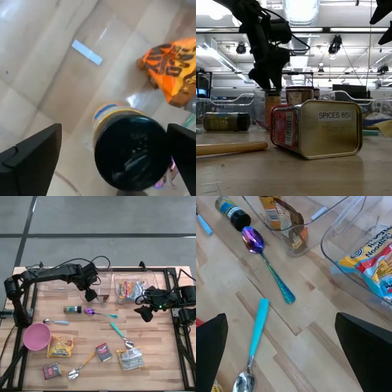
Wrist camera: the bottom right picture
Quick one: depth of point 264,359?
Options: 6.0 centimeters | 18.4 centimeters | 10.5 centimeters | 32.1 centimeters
32.1 centimeters
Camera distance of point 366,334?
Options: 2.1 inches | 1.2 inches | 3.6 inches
3.6 inches
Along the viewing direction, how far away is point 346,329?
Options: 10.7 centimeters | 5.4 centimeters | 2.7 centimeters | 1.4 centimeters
10.7 centimeters
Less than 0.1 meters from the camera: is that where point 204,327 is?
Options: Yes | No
Yes
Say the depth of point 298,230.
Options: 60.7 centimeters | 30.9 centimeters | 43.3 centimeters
30.9 centimeters
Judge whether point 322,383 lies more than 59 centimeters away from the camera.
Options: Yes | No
No
